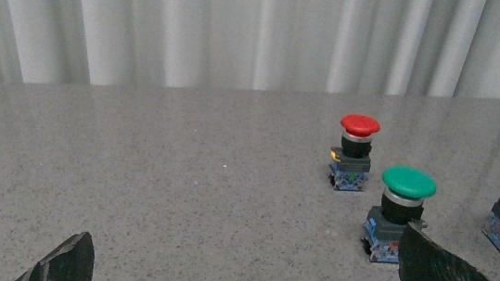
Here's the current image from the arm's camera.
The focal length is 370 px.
From the tips of the fingers, how far is it to the green button at <406, 181>? Tell me briefly. -> Straight-line range from the fingertips to the green button at <406, 181>: 223 millimeters.
